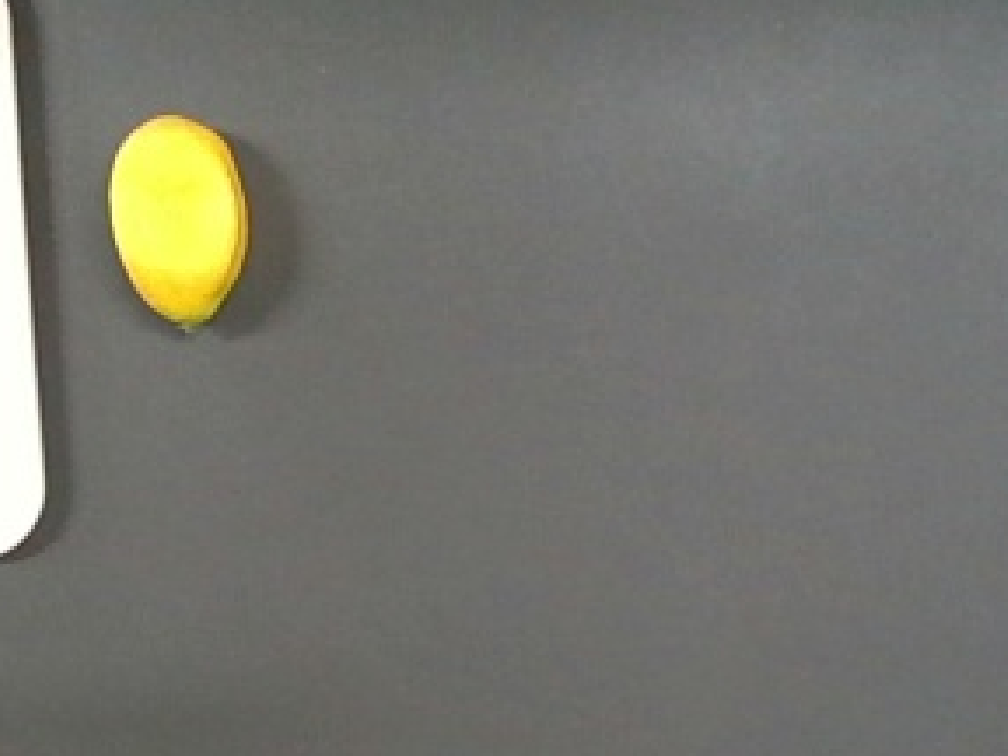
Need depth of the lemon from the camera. 558 mm.
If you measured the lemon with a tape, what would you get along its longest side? 85 mm.
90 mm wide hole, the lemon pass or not Yes.
